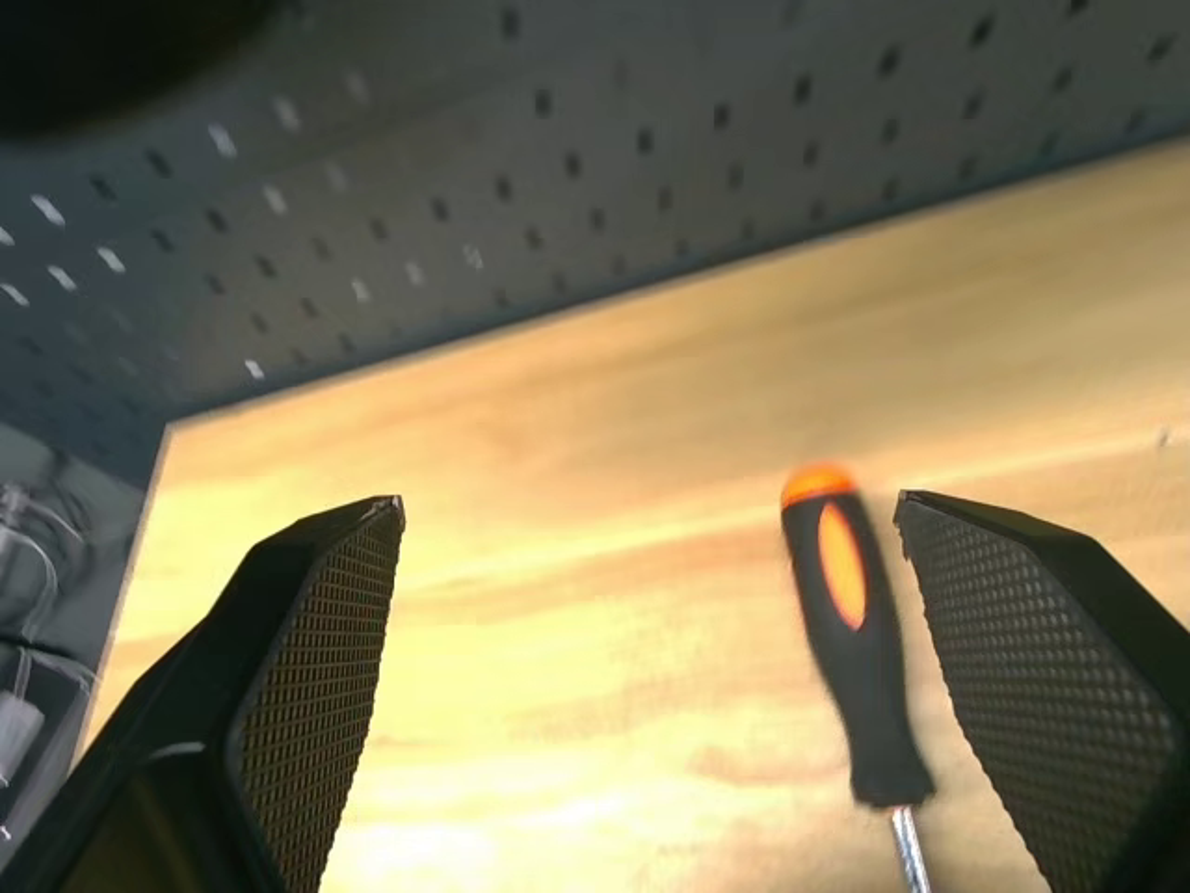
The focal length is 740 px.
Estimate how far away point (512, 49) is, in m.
0.201
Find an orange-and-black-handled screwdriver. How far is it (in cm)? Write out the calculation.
Pixel: (854, 635)
Edges: (828, 689), (904, 672)
Size in the image = sqrt((904 - 828)^2 + (689 - 672)^2) = 78 px
Actual size: about 1.9 cm
Depth = focal length * actual size / size in the image = 740 * 1.9 / 78 = 18.0 cm
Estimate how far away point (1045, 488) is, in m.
0.201
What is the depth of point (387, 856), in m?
0.219
